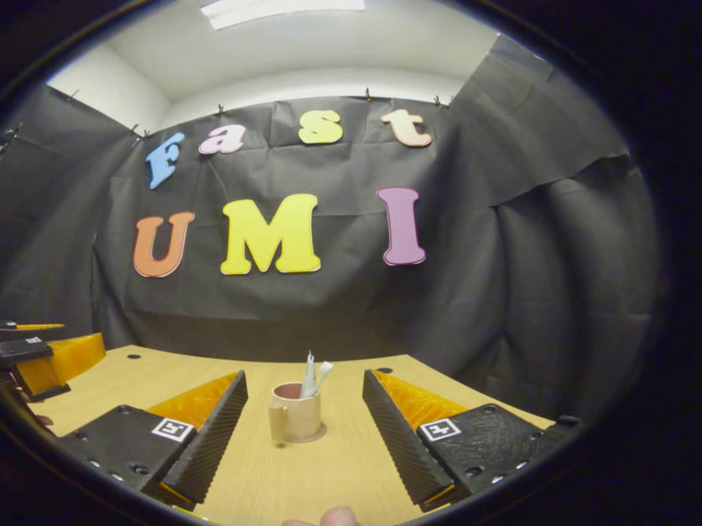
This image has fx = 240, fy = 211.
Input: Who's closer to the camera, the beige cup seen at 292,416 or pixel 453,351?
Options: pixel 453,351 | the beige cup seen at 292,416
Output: the beige cup seen at 292,416
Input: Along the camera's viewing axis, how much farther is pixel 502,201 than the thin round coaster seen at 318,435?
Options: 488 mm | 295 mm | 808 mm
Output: 488 mm
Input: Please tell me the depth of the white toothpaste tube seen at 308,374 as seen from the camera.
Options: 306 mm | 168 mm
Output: 306 mm
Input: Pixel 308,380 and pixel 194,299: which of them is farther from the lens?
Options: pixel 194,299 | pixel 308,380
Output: pixel 194,299
